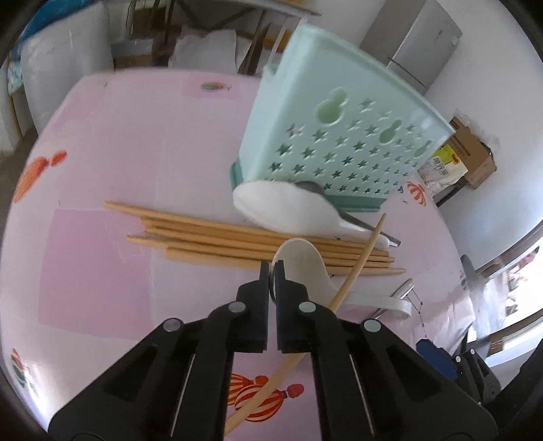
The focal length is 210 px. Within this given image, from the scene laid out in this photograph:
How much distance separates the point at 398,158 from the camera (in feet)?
0.471

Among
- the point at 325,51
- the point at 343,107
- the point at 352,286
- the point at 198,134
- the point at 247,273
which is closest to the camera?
the point at 325,51

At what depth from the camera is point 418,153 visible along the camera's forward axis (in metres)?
0.141

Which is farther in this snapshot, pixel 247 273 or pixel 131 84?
pixel 131 84

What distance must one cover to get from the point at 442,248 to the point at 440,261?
38 millimetres

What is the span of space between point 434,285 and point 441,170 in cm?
133.8

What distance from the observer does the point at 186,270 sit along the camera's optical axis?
123 mm

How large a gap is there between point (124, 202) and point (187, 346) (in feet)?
0.396

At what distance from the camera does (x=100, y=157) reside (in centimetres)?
13.9

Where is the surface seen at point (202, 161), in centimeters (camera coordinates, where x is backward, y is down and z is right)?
(-17.9, -5.0, -6.4)

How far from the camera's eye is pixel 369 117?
0.103 meters

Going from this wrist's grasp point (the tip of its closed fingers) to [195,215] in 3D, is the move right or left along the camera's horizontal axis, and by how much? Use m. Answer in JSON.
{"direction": "left", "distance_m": 0.057}

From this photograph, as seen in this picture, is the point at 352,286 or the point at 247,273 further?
the point at 352,286

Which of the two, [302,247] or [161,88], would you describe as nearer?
[302,247]

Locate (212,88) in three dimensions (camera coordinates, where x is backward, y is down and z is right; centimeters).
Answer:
(-27.0, -19.8, -9.3)

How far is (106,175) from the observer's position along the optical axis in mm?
134

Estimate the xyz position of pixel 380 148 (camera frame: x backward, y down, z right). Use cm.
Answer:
(-12.8, -4.8, 7.6)

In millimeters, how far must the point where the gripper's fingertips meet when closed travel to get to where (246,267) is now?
19

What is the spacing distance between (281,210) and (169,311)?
0.326 ft

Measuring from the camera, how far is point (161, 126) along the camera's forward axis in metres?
0.187

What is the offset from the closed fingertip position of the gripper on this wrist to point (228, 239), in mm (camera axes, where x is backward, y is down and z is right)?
(-16, -18, -31)

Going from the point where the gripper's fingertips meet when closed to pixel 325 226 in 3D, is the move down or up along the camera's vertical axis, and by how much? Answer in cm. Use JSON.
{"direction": "up", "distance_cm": 2.7}

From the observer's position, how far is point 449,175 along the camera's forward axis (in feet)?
3.331

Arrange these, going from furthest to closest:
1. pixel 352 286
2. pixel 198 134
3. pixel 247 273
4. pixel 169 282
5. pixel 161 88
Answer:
pixel 161 88, pixel 198 134, pixel 352 286, pixel 247 273, pixel 169 282

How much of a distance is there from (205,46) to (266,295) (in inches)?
56.42

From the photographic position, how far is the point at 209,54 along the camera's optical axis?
98.3 cm

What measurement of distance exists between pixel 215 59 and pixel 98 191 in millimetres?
1362
